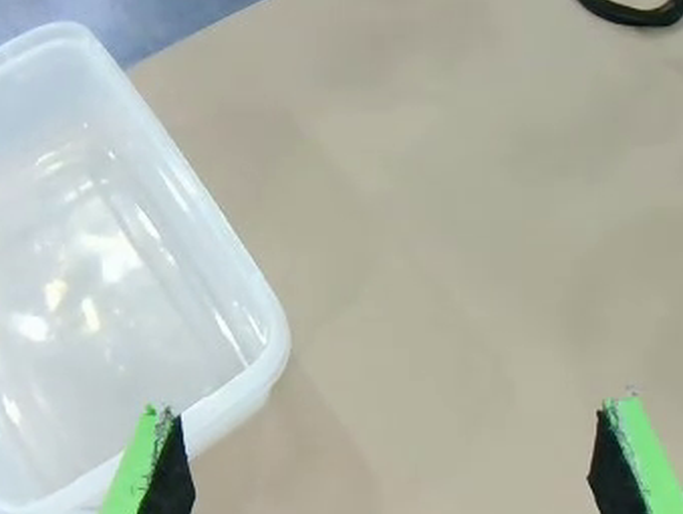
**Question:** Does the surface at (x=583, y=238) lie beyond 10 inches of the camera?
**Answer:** Yes.

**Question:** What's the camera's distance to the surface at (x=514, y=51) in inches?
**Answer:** 25.7 inches.

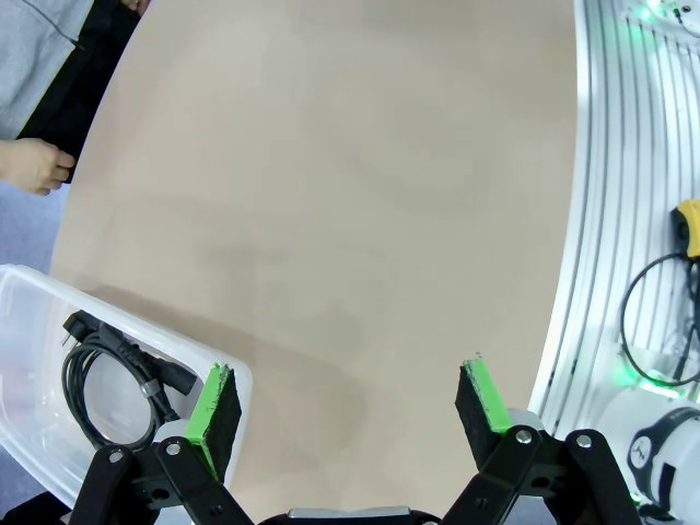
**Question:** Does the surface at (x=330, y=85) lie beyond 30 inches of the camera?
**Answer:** No.

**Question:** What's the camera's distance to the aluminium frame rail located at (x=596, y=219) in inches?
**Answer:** 18.9 inches.

